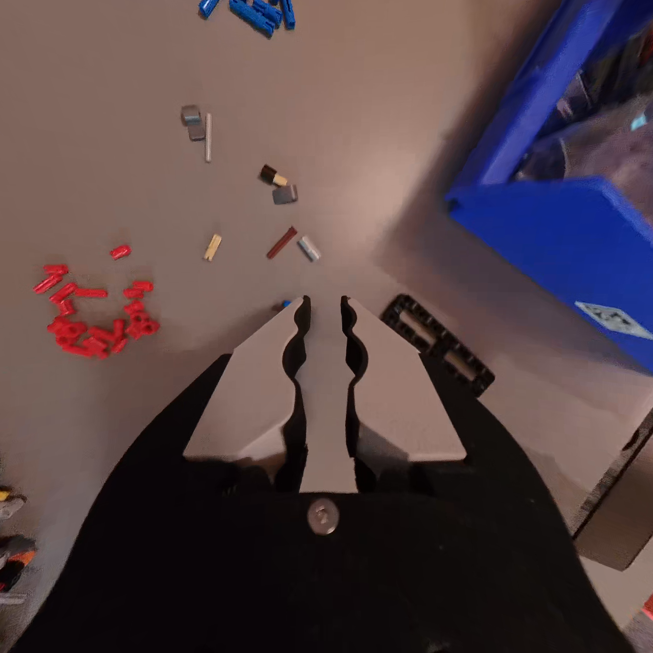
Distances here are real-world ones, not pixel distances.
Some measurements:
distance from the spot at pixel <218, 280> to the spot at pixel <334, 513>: 15.6 cm.
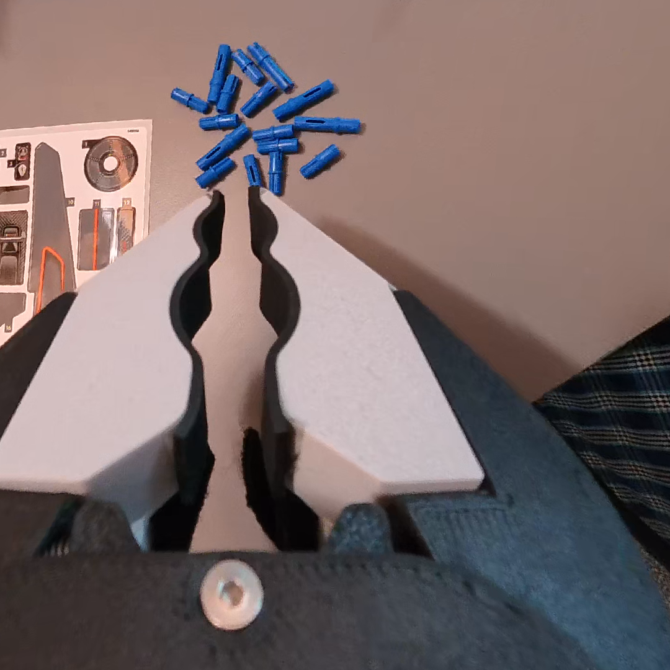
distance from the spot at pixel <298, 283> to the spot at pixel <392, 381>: 2.7 cm.
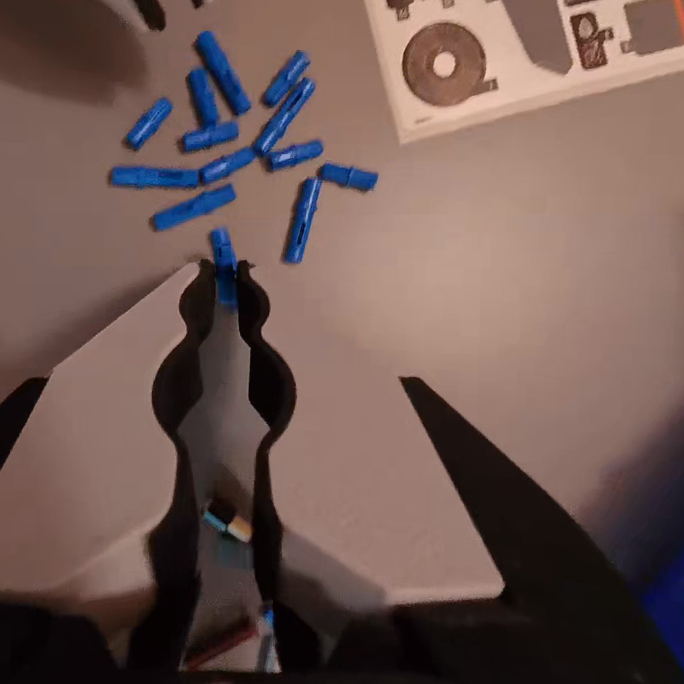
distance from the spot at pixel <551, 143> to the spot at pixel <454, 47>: 4.0 cm.
